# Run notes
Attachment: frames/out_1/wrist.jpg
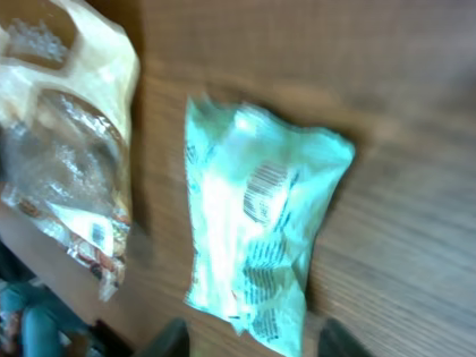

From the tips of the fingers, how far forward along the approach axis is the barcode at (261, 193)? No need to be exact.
approximately 6 cm

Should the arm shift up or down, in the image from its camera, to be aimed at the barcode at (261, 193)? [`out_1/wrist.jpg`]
up

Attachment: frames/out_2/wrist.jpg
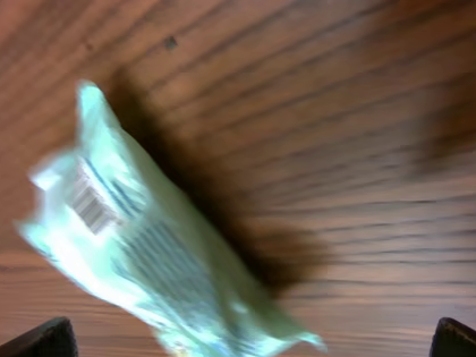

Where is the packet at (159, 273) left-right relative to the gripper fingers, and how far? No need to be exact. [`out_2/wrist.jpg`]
left: 3 cm

